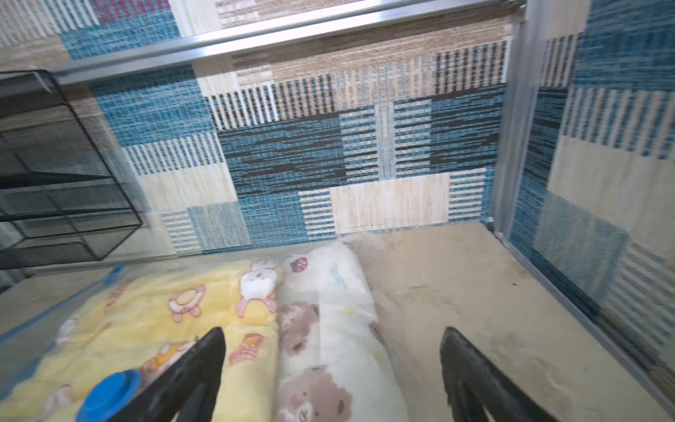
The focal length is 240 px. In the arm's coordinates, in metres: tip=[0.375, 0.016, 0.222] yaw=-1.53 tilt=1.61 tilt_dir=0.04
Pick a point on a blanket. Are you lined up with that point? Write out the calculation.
Blanket: at (329, 310)
Where the gripper would land, going straight down: below the picture
Gap right in the picture ≈ -0.038 m
Gap up in the picture ≈ 0.178 m
Picture right, in the arm's axes = (cos(yaw), sin(yaw)) = (cos(-1.53), sin(-1.53)) = (0.041, -0.999)
Picture up, in the arm's axes = (-sin(yaw), cos(yaw)) = (0.999, 0.041)
Move = gap right * picture right + gap up * picture up = -0.038 * (0.041, -0.999) + 0.178 * (0.999, 0.041) = (0.176, 0.045) m
New position = tip + move = (0.375, 0.016) + (0.176, 0.045) = (0.551, 0.061) m
Distance to move = sqrt(0.176^2 + 0.045^2) = 0.182 m
Lined up (within 0.02 m)? 0.182 >= 0.02, so no
